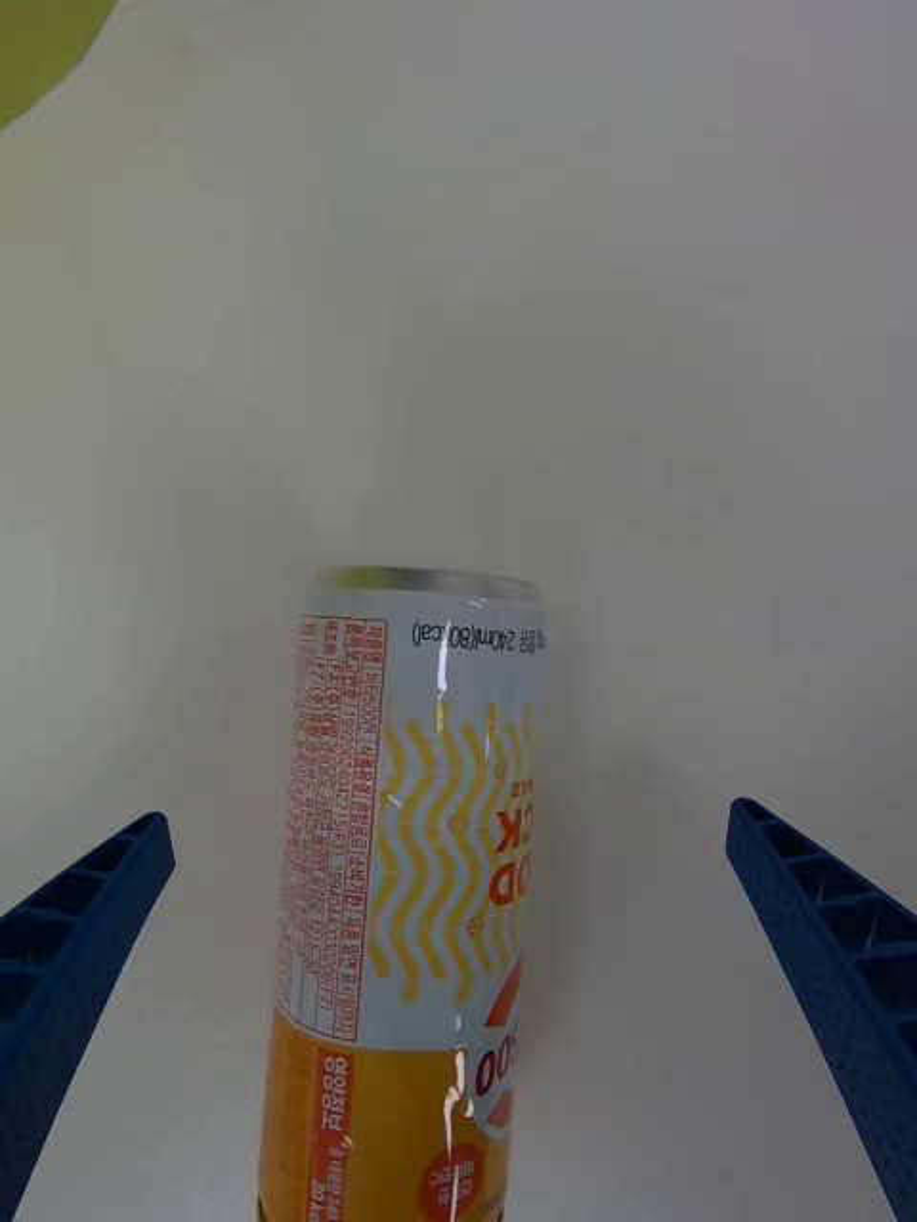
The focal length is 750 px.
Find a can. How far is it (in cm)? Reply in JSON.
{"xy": [411, 898], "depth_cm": 13.8}
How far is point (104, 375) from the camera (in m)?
0.199
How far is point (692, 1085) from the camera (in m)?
0.176
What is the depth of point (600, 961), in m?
0.179
